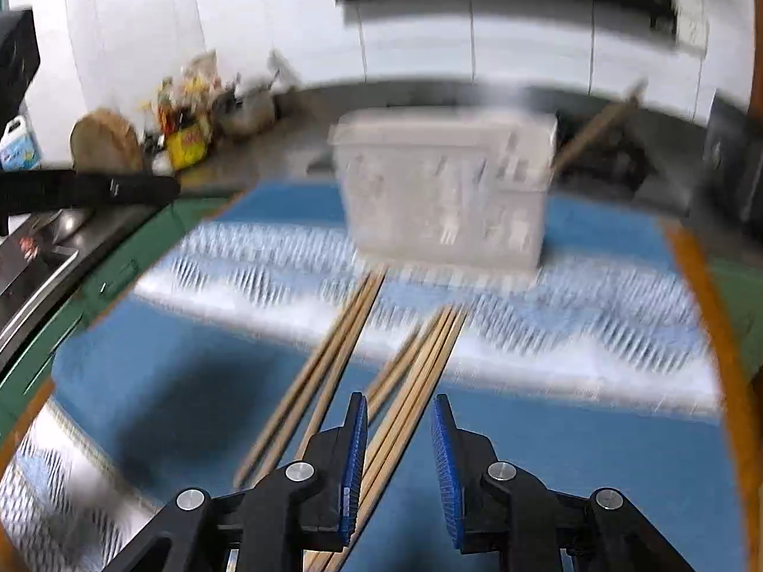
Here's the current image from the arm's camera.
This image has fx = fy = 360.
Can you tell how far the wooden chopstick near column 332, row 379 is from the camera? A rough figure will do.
approximately 27 cm
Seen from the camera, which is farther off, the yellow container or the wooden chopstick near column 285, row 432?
the yellow container
